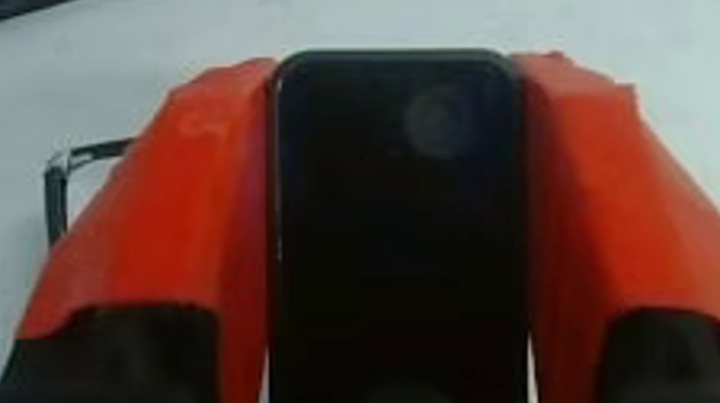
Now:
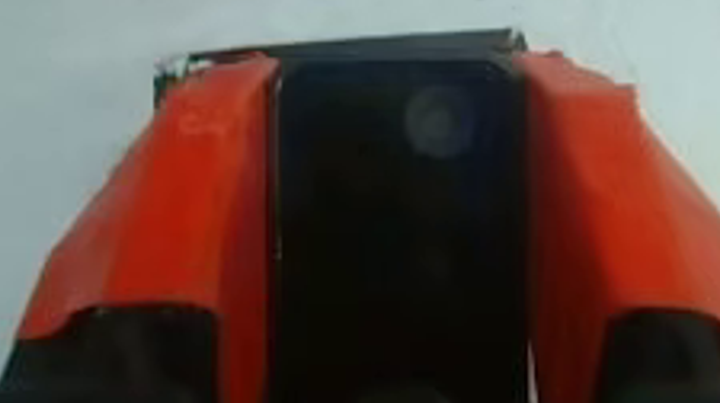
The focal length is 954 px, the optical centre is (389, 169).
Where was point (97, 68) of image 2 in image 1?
[1, 155]
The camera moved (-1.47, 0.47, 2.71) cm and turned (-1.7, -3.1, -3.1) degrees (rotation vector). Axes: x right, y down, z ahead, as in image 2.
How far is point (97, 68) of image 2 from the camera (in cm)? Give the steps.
Match in image 1: (1, 155)
Lens distortion: small
Corrected for the turn = (1, 155) rotated by (1.7, 3.1, 3.1) degrees = (62, 108)
Disparity in y = 108 - 68 = 40 px
Pixels from centre = 108 - 169 = -61 px
Depth = (focal length × move down - pixels from centre × move ahead) / disparity = (954 × 0.47 - (-61) × 2.71) / 40 = (448.38 - (-165.31)) / 40 = 613.69 / 40 = 15.3 cm
